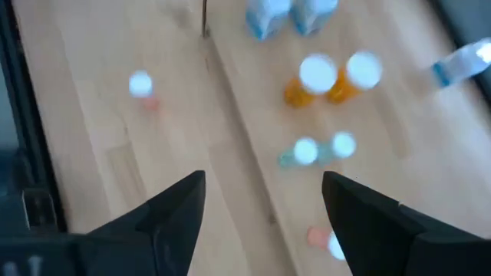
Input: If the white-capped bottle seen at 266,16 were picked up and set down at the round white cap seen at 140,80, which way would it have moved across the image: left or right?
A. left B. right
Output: A.
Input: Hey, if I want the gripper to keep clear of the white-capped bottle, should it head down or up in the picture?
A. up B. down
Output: B.
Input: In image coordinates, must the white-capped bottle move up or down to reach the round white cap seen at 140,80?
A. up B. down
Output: B.
